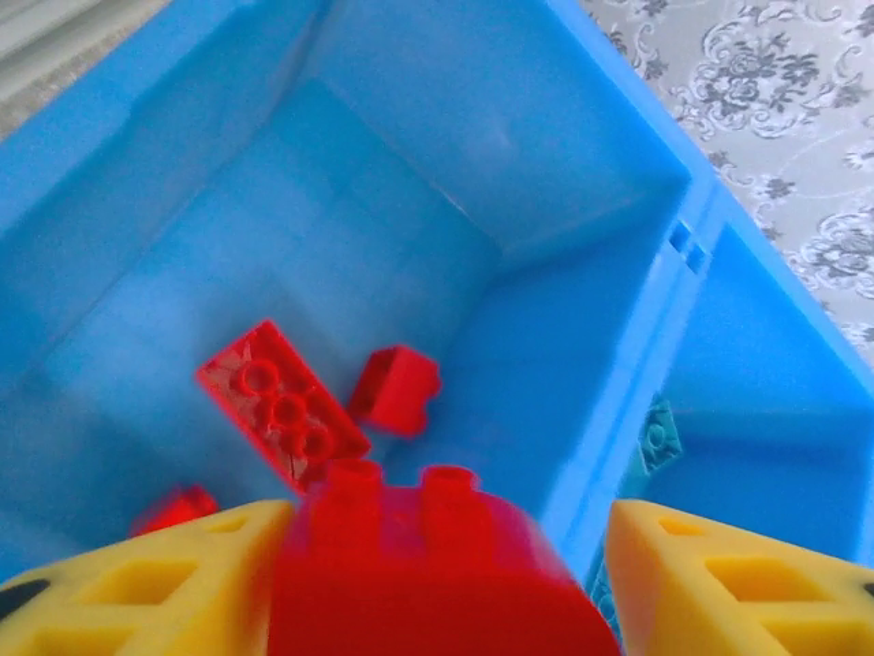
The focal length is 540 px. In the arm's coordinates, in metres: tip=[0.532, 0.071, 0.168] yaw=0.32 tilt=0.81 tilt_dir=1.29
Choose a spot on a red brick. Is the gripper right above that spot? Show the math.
Red brick: pixel (411, 576)
Where the gripper would land: (451, 530)
Offset right in the picture ≈ -0.020 m
Offset up in the picture ≈ 0.000 m
Picture right, in the arm's axes = (cos(yaw), sin(yaw)) = (cos(0.32), sin(0.32)) = (0.949, 0.315)
Picture up, in the arm's axes = (-sin(yaw), cos(yaw)) = (-0.315, 0.949)
Move = offset right * picture right + offset up * picture up = -0.020 * (0.949, 0.315) + 0.000 * (-0.315, 0.949) = (-0.019, -0.006) m
New position = tip + move = (0.532, 0.071) + (-0.019, -0.006) = (0.513, 0.065) m
Distance to move = sqrt((-0.019)^2 + (-0.006)^2) = 0.01992 m
Lined up (within 0.02 m)? 0.01992 < 0.02, so yes
